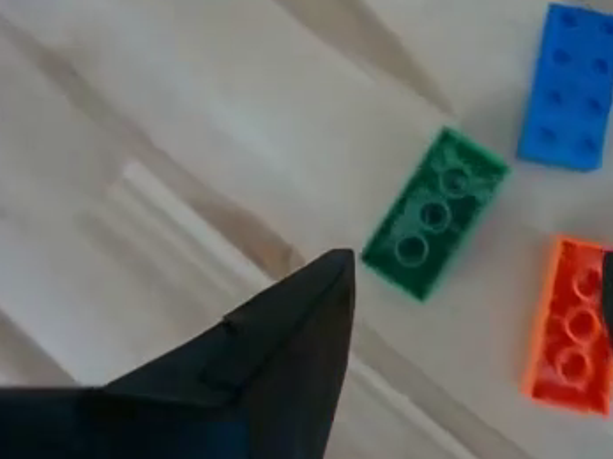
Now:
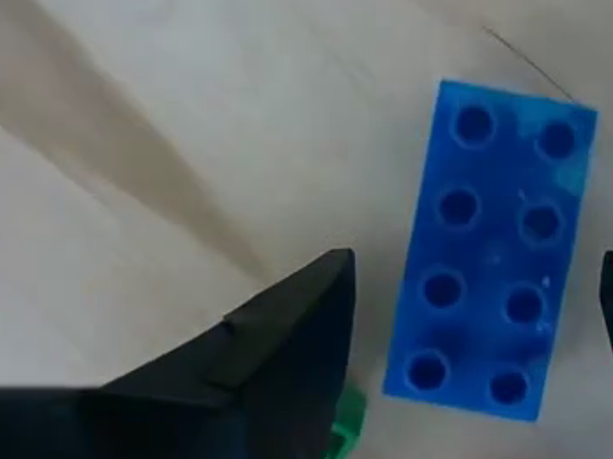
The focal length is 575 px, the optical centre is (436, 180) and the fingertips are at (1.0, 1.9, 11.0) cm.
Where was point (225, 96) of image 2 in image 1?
[432, 19]
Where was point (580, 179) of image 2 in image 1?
out of view
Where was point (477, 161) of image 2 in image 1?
[570, 37]
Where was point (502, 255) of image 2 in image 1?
[583, 81]
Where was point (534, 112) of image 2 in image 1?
[595, 18]
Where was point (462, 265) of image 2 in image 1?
[563, 86]
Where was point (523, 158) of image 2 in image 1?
[592, 36]
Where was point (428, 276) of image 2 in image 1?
[547, 90]
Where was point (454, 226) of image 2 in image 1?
[560, 67]
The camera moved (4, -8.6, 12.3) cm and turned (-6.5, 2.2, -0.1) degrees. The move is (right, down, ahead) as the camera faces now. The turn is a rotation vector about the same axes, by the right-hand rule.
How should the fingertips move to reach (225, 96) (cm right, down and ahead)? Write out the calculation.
Match in image 1: (432, 19)
Lens distortion: small
With the camera's turn undone = (432, 19) rotated by (6.5, -2.2, 0.1) degrees = (410, -54)
Shift in x = 410 - 225 = 185 px
Pixels from centre = 410 - 436 = -26 px
Depth = (focal length × move right - pixels from centre × move ahead) / shift = (575 × 4 - (-26) × 12.3) / 185 = (2300 - (-319.8)) / 185 = 2619.8 / 185 = 14.2 cm
Right of the camera = (x - centre x) × depth / focal length = (225 - 436) × 14.2 / 575 = -5.2 cm
Down from the camera = (y - centre y) × depth / focal length = (96 - 180) × 14.2 / 575 = -2.1 cm
Offset = (right, down, depth) - fingertips = (-5.2, -2.1, 14.2) - (1.0, 1.9, 11.0) = (-6.2, -4.0, 3.2) cm
Between the fingers? no
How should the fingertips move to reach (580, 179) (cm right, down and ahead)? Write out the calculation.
Match in image 1: out of view, so can't triangulate
Depth ≈ 11.2 cm
Right of the camera = (x - centre x) × depth / focal length = (580 - 436) × 11.2 / 575 = 2.8 cm
Down from the camera = (y - centre y) × depth / focal length = (179 - 180) × 11.2 / 575 = 0.0 cm
Offset = (right, down, depth) - fingertips = (2.8, 0.0, 11.2) - (1.0, 1.9, 11.0) = (1.8, -1.9, 0.2) cm
Between the fingers? maybe
